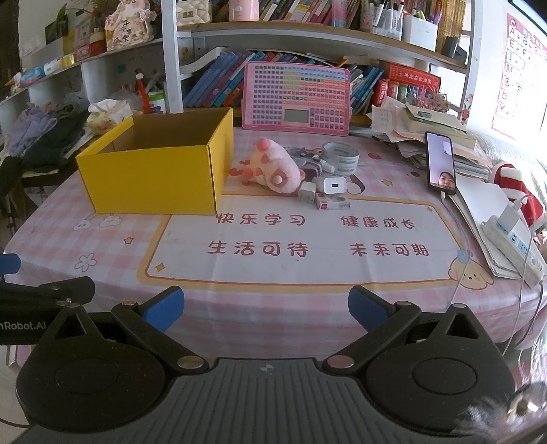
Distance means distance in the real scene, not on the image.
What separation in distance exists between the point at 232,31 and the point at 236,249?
2.355 feet

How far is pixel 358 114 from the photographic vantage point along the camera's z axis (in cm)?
74.9

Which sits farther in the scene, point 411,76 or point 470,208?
point 411,76

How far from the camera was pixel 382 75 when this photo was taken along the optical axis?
26.88 inches

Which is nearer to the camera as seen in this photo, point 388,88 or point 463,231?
point 463,231

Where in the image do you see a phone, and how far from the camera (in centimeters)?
(441, 166), 47.2 centimeters

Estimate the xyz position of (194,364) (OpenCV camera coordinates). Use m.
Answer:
(-0.017, 0.034, 0.055)

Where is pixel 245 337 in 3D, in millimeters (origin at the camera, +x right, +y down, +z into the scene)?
(-25, 139, 301)

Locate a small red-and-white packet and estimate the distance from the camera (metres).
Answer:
(332, 202), 0.409 metres

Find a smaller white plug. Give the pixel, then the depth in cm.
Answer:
(307, 191), 41.6 cm

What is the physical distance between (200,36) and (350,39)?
0.491m

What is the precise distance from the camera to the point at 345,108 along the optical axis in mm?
670

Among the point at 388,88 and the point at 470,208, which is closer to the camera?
the point at 470,208

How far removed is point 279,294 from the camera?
29.0cm

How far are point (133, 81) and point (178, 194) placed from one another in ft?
2.910

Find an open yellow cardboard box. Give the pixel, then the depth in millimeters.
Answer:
[154, 178], 352 millimeters

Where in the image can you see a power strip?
(513, 243)

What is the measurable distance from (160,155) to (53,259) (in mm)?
252

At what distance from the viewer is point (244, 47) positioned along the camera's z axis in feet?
2.545

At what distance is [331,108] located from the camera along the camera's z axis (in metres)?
0.673

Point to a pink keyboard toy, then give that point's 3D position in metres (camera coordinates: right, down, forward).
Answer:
[296, 99], at (0.090, -0.372, 0.671)

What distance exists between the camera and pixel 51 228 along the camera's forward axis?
36.5 centimetres

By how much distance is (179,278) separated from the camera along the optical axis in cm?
30.2
